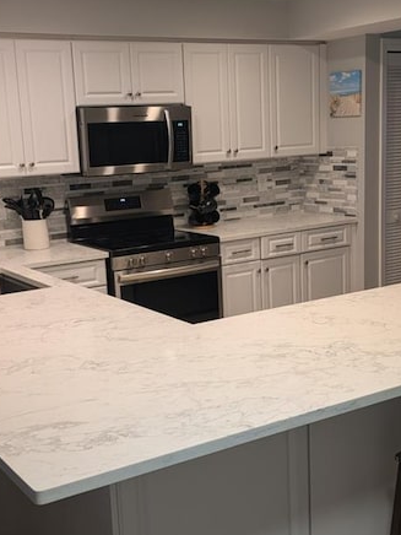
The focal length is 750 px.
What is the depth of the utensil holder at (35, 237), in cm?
443.4
